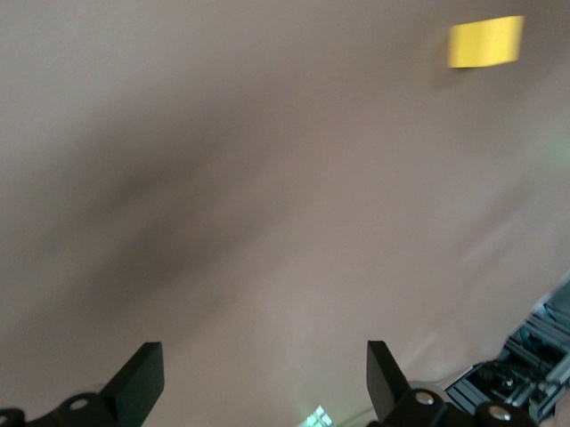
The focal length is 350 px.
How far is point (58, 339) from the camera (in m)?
0.333
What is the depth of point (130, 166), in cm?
31.3
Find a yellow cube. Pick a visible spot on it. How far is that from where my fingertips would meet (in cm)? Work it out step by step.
Where the fingertips would meet: at (266, 347), depth ~ 16.4 cm
Yellow cube: at (486, 42), depth ~ 39.7 cm
Ahead = object depth - fingertip depth = 39.7 - 16.4 = 23.3 cm
Right of the fingertips ~ 24.1 cm
Down from the fingertips ~ -26.6 cm
Total distance = sqrt(ahead**2 + right**2 + down**2) = sqrt(23.3**2 + 24.1**2 + (-26.6)**2) = 42.8 cm
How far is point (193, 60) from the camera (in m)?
0.309
